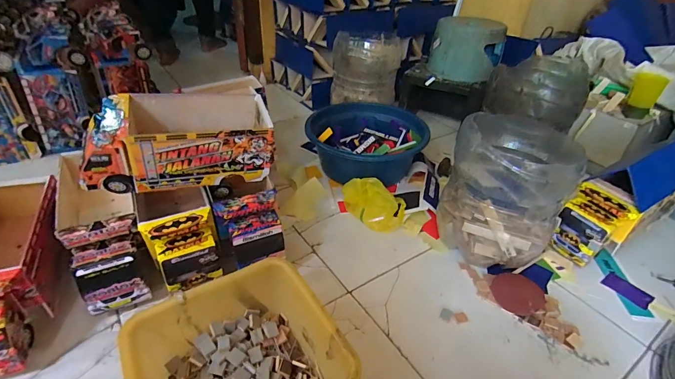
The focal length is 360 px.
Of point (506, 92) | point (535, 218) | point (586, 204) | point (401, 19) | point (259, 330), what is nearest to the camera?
point (259, 330)

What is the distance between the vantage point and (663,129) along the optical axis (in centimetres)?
108.3

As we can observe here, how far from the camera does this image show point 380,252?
0.82m

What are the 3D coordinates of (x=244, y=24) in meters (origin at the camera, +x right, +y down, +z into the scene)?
(-0.392, -0.699, 1.521)

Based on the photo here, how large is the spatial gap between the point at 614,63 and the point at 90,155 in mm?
1387

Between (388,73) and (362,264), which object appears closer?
(362,264)

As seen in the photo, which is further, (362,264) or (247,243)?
(362,264)

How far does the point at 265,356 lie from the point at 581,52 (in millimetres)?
1344

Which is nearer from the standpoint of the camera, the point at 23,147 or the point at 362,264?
the point at 362,264

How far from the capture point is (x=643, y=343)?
65.7cm

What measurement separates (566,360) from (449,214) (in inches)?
13.16

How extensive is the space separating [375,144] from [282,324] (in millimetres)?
582

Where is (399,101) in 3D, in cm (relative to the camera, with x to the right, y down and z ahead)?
(22.4, -31.8, 128.9)

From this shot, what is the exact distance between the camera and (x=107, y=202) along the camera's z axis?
78.3cm

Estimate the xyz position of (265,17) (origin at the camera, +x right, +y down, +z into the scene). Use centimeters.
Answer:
(-29.5, -70.3, 146.6)

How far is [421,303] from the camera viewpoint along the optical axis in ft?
2.32

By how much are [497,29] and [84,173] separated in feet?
3.91

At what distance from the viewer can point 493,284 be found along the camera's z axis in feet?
2.43

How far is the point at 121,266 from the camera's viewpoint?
25.17 inches

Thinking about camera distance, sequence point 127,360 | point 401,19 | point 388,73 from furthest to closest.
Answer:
1. point 401,19
2. point 388,73
3. point 127,360

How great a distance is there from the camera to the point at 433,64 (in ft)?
4.04

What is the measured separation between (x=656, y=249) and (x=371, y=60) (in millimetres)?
931

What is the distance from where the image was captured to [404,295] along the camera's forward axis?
72.2cm
